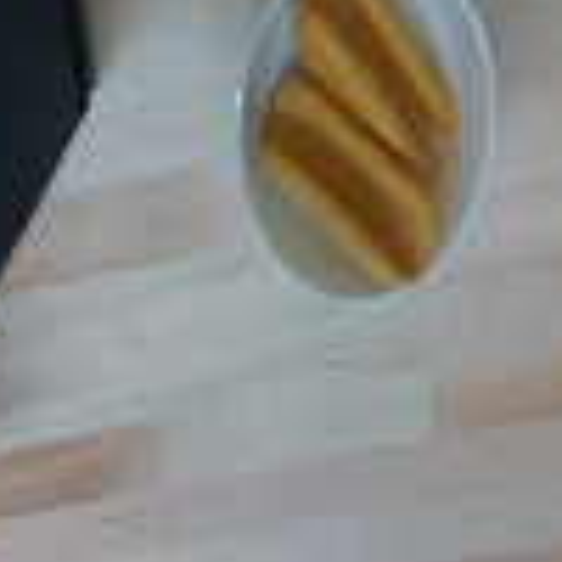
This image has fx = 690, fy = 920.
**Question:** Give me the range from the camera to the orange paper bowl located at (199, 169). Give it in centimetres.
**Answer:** I can't spot any orange paper bowl.

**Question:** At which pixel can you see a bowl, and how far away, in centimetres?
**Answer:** (373, 109), 30.1 centimeters

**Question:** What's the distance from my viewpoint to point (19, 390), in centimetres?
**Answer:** Estimated at 38.6 centimeters.

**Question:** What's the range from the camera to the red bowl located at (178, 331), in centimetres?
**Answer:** I don't see any red bowl in this image.

